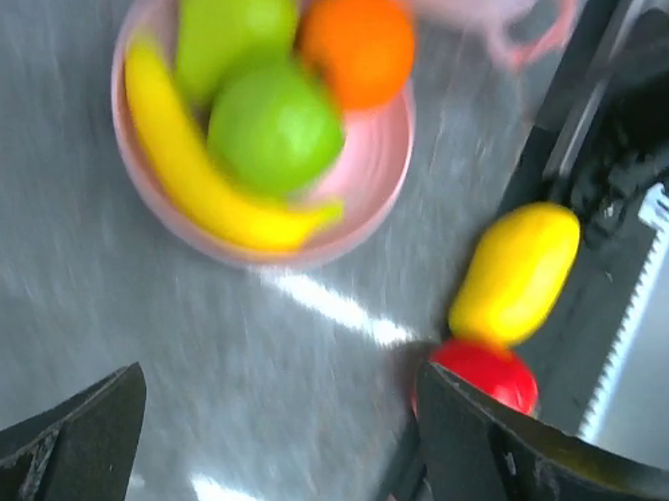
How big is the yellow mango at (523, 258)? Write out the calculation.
Actual size ≈ 11.2 cm
Edges: (488, 341), (547, 203)
Size in pixels = √((547 − 488)² + (341 − 203)²) = 150 px
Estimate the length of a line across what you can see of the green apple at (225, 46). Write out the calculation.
Actual size ≈ 6.8 cm
Edges: (177, 46), (292, 46)
Size in pixels = 292 − 177 = 115 px
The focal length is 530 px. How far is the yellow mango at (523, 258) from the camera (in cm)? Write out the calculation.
Distance = focal length × actual size ÷ size in pixels = 530 × 11.2 ÷ 150 = 39.6 cm
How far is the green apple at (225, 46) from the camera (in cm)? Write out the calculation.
Distance = focal length × actual size ÷ size in pixels = 530 × 6.8 ÷ 115 = 31.3 cm
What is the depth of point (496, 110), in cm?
41.6
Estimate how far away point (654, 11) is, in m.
0.460
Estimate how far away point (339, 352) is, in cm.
37.5
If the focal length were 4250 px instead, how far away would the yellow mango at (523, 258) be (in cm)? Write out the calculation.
Distance = focal length × actual size ÷ size in pixels = 4250 × 11.2 ÷ 150 = 317.3 cm
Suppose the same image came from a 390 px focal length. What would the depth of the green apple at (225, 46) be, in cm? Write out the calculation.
Distance = focal length × actual size ÷ size in pixels = 390 × 6.8 ÷ 115 = 23.1 cm
